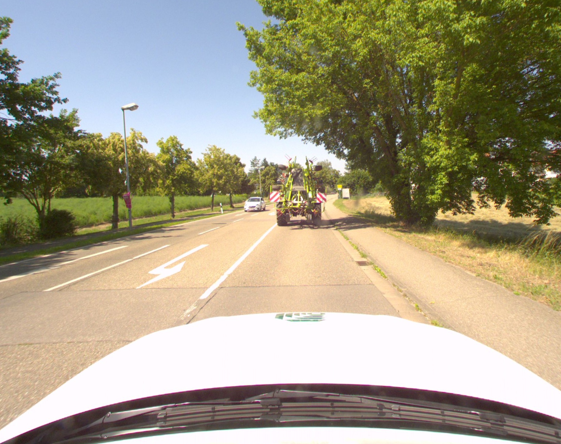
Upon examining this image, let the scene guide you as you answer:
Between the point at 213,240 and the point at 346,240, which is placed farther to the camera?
the point at 213,240

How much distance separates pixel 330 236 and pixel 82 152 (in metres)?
17.0

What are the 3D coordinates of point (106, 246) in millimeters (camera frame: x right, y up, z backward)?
(-5751, -778, -10729)

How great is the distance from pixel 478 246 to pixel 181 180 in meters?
28.5

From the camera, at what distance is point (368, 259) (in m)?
7.12

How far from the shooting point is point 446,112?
8.35 metres

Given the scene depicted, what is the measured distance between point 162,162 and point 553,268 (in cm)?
3074

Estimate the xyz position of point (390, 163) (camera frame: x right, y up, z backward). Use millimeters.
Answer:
(5183, 2699, -14028)

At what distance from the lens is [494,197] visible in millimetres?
14500

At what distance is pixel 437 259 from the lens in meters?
6.61

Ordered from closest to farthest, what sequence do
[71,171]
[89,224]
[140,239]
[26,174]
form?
[140,239] < [26,174] < [71,171] < [89,224]

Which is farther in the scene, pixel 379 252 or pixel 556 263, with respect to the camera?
pixel 379 252

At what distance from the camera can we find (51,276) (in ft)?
21.8

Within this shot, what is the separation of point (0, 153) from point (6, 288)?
8.04 m

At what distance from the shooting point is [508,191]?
8.13m

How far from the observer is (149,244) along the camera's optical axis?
35.9 ft

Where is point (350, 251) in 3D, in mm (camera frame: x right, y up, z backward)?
(1923, -781, -8366)

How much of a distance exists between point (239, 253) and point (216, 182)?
105ft

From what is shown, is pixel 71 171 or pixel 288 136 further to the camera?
pixel 71 171

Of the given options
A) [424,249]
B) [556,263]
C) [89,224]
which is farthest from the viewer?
[89,224]

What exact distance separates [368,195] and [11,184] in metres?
58.9

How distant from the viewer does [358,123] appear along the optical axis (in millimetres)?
11935

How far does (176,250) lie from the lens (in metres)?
9.38
